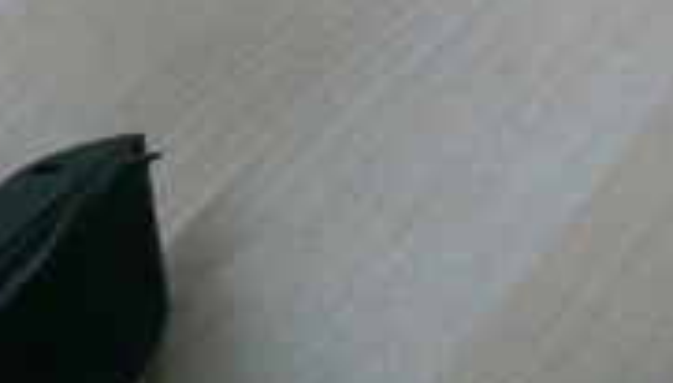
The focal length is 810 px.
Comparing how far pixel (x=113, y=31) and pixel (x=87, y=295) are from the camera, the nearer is pixel (x=87, y=295).
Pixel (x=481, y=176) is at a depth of 10.9 centimeters.
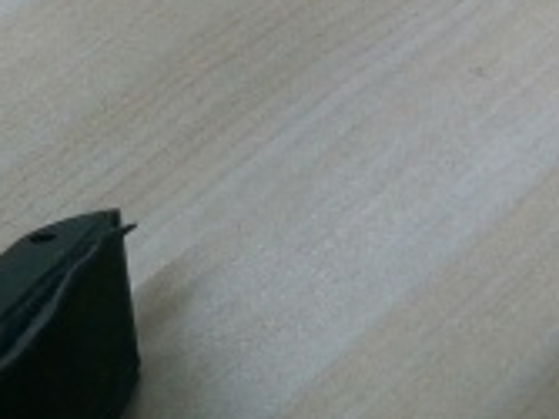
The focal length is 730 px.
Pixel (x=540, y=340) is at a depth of 10.4 centimeters.
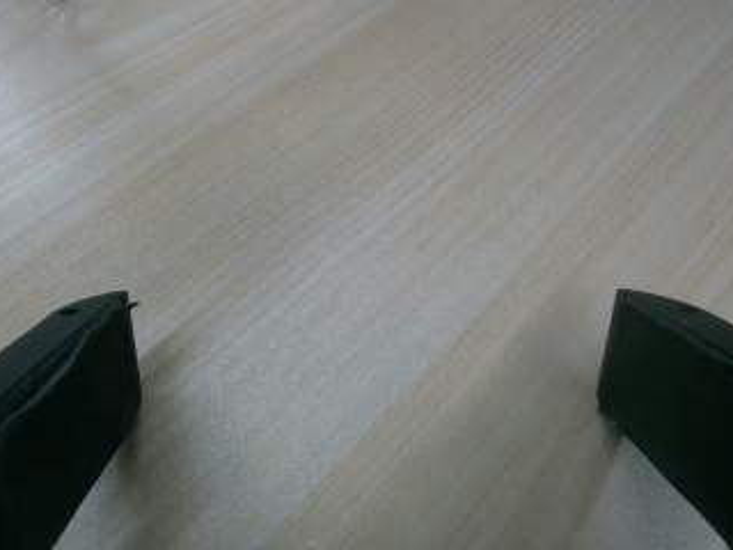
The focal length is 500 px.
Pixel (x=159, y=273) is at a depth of 11.2 centimeters.
